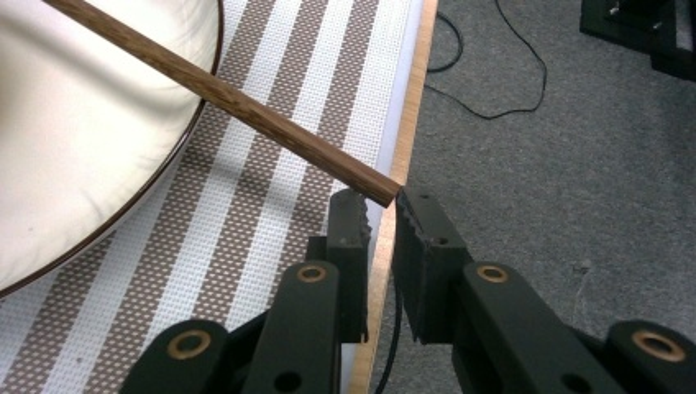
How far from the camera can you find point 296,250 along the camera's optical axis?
127 mm

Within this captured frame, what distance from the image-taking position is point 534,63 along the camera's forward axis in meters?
0.996

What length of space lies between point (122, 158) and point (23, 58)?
5.6 centimetres

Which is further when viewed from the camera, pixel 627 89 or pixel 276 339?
pixel 627 89

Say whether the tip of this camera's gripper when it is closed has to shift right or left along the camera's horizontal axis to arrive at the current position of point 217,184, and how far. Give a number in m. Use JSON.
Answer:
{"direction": "left", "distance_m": 0.056}

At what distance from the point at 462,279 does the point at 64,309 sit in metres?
0.121

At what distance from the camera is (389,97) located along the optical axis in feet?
0.499

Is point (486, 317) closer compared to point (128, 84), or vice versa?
point (486, 317)

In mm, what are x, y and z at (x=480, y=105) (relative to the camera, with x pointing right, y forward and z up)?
(348, 929, 235)

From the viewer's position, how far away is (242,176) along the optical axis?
0.133 m

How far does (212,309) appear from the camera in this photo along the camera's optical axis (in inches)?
4.62

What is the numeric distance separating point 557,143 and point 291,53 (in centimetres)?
96.3

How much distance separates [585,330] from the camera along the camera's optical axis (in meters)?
0.783

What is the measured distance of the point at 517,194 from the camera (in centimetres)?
86.5

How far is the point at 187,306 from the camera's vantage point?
0.383 ft

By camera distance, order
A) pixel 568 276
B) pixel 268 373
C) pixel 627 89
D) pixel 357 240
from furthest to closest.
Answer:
1. pixel 627 89
2. pixel 568 276
3. pixel 357 240
4. pixel 268 373

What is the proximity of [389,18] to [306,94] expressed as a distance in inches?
2.26

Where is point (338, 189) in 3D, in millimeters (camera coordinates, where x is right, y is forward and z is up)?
(-3, 136, 2)

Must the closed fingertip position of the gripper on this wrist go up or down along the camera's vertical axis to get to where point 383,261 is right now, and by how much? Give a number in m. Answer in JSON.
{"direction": "down", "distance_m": 0.019}

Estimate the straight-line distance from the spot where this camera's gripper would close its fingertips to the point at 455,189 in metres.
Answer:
0.779

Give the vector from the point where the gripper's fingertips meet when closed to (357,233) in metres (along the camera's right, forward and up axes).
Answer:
(-0.007, -0.032, -0.002)

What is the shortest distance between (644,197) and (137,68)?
1.144 m

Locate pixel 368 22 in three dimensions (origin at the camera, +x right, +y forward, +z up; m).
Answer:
(0.010, 0.163, 0.080)

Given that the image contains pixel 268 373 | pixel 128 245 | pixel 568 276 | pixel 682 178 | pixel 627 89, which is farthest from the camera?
pixel 627 89

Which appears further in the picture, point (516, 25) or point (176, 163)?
point (516, 25)

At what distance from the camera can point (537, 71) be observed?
3.239ft

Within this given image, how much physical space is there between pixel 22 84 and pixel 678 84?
4.747 ft
